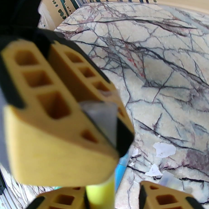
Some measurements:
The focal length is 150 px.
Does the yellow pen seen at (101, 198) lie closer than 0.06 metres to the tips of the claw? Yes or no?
yes
